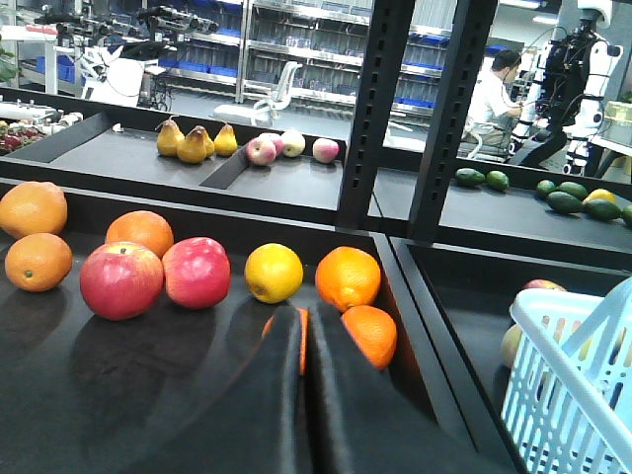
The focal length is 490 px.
Tell me if point [499, 369] is beyond 50 inches from the camera. Return a boolean.
False
Identify the one closer to the camera: point [411, 454] or point [514, 271].
Point [411, 454] is the nearer one.
How far away from the viewer does point [501, 363] sit? (Unit: inches) No need to be exact.
Depth: 26 inches.
I'm trying to figure out if point [287, 433] or point [533, 179] is closer to the camera. Which?
Point [287, 433] is closer to the camera.
